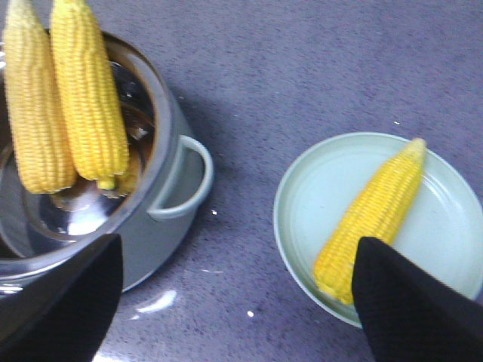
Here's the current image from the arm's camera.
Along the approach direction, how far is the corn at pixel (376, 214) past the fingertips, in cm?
20

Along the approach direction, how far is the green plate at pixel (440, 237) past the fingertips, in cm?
22

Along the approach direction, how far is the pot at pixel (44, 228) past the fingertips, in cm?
24

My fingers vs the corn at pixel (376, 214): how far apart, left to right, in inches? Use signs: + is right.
5

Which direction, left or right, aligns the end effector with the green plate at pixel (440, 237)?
right

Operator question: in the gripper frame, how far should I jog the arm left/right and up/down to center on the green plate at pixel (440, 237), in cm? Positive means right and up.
[20, -13]

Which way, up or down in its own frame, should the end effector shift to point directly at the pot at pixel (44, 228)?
down

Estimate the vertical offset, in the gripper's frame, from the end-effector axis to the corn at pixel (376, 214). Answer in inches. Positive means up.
-4

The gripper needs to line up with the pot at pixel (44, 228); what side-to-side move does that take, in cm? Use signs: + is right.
-20

